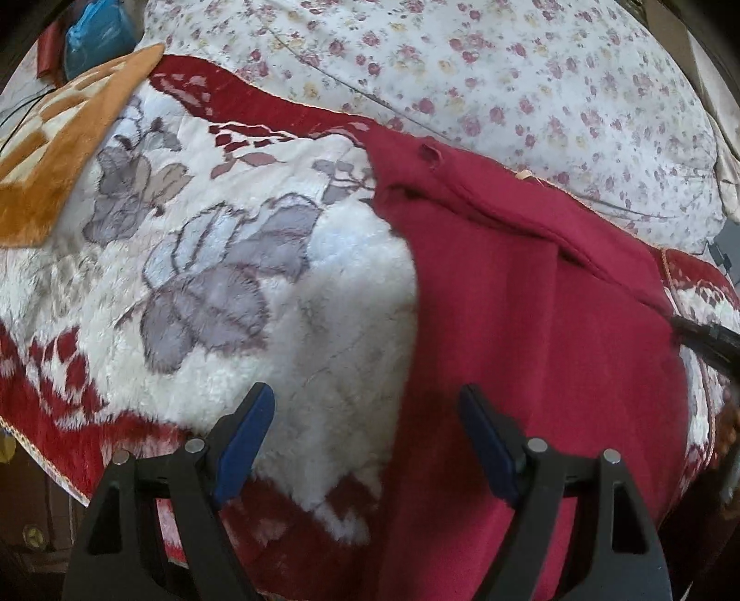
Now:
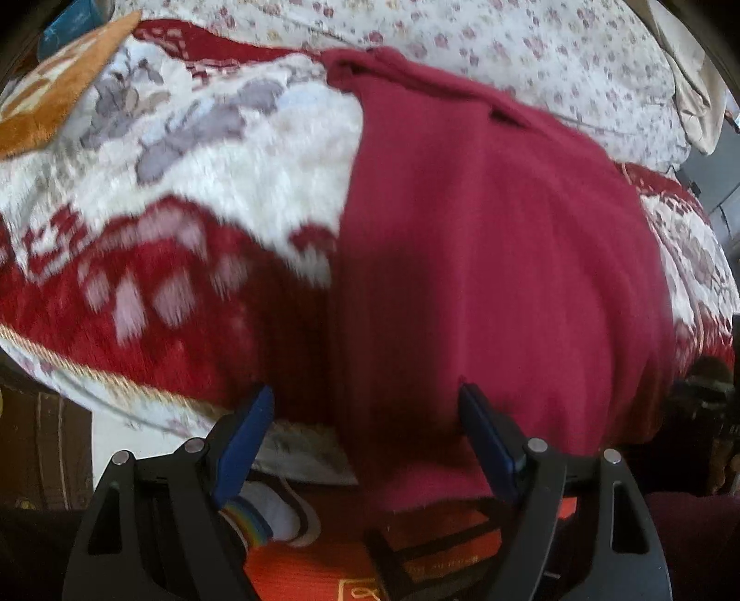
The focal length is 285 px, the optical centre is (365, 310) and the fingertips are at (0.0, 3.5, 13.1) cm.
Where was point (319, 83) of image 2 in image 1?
[363, 207]
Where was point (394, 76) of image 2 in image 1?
[456, 205]
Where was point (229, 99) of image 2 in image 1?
[250, 223]
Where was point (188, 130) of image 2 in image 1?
[199, 278]
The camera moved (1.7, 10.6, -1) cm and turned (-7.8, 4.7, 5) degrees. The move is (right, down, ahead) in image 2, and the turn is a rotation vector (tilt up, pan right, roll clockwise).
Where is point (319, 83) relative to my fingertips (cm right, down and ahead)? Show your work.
Match in image 1: (363, 207)
Lens distortion: too large to triangulate
Depth: about 20.5 cm
Right of the camera: about -4.4 cm
Down from the camera: about -21.6 cm
Offset = (right, down, depth) - fingertips = (-4.4, -21.6, 20.5) - (0.0, 3.5, 13.1) = (-4.4, -25.1, 7.4) cm
Between the fingers? no
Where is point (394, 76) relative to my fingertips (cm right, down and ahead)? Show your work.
Match in image 1: (456, 205)
Lens distortion: too large to triangulate
Depth: about 19.0 cm
Right of the camera: about 2.6 cm
Down from the camera: about -20.9 cm
Offset = (right, down, depth) - fingertips = (2.6, -20.9, 19.0) - (0.0, 3.5, 13.1) = (2.6, -24.4, 5.9) cm
Between the fingers? no
